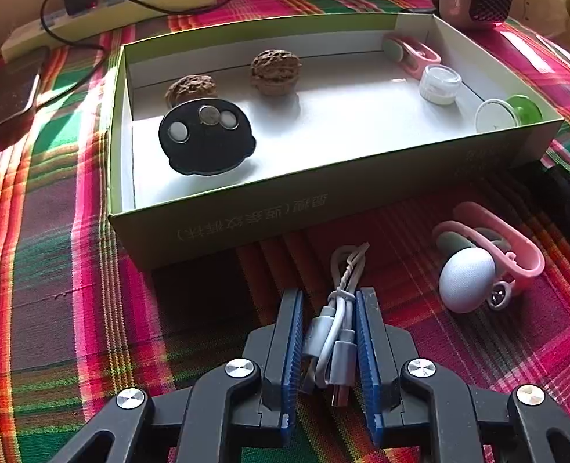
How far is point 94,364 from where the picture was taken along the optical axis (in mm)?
116

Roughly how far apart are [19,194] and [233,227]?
0.140m

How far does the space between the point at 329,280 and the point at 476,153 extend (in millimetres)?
93

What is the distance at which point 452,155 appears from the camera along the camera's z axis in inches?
5.64

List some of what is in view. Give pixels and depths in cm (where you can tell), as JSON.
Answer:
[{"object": "white cable", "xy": [335, 331]}, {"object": "shallow green-rimmed cardboard box", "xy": [327, 186], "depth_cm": 13.3}]

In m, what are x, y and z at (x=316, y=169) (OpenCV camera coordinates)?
(0.011, -0.021, 0.123)

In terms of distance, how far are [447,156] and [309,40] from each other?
144mm

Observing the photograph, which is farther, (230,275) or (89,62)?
(89,62)

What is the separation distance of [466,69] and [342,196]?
0.579 ft

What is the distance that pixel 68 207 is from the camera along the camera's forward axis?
160mm

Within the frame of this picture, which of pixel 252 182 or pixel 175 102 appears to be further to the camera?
pixel 175 102

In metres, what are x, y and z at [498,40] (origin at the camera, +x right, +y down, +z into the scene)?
(0.243, -0.221, 0.316)

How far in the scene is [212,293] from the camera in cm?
13.5

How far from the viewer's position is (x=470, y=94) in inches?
8.76

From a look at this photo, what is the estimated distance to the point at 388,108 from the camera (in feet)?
0.676

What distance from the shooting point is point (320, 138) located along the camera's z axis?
18.7 cm

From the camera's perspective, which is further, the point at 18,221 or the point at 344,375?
the point at 18,221

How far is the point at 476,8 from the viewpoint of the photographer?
28.2 centimetres
